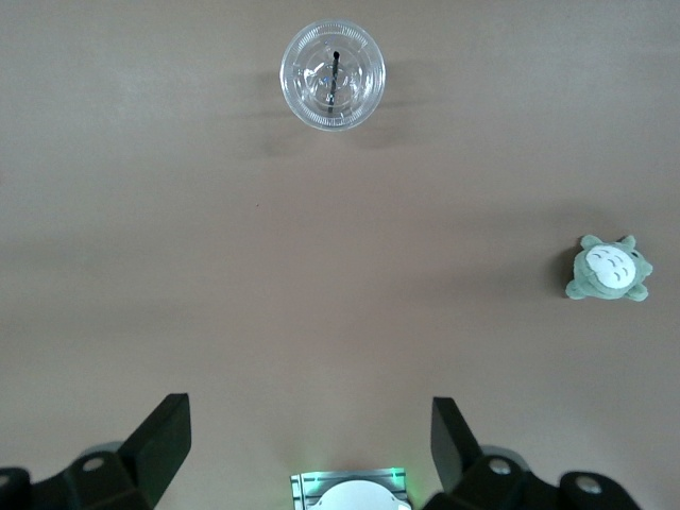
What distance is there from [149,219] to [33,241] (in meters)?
0.170

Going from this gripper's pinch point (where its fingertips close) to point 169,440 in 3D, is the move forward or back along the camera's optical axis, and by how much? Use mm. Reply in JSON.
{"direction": "back", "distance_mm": 33}

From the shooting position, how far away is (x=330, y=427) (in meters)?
0.675

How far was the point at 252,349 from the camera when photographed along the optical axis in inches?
24.73

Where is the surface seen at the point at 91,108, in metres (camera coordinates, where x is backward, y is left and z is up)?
(-0.523, 0.322, 0.190)

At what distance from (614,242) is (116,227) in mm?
699

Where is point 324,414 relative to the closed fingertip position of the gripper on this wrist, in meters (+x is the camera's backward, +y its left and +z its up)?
(-0.503, 0.019, -0.197)

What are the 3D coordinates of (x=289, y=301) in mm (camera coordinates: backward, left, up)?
(-606, 78, -66)

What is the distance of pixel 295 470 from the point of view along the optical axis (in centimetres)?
70.0

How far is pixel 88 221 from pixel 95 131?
12.4 centimetres

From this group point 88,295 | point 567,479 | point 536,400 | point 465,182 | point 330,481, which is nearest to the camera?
point 567,479

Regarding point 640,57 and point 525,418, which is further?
point 525,418

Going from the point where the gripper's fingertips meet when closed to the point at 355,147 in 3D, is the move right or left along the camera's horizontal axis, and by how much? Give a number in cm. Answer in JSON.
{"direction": "right", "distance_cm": 2.8}

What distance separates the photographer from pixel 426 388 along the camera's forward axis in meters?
0.654

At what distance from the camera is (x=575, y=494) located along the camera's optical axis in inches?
3.67

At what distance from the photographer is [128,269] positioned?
1.926 feet

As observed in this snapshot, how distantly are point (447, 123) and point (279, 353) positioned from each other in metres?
0.409

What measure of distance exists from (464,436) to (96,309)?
0.631 m

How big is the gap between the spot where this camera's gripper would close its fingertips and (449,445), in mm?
60

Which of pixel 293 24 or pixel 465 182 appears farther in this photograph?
pixel 465 182

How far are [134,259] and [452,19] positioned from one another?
20.81 inches

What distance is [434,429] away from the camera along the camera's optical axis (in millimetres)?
144

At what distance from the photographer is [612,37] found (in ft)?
1.666

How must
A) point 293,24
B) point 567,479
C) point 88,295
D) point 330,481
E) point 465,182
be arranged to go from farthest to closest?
1. point 330,481
2. point 88,295
3. point 465,182
4. point 293,24
5. point 567,479

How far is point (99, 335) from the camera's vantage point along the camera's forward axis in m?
0.617

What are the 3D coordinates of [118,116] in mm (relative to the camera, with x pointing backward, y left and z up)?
(-526, 289, 181)
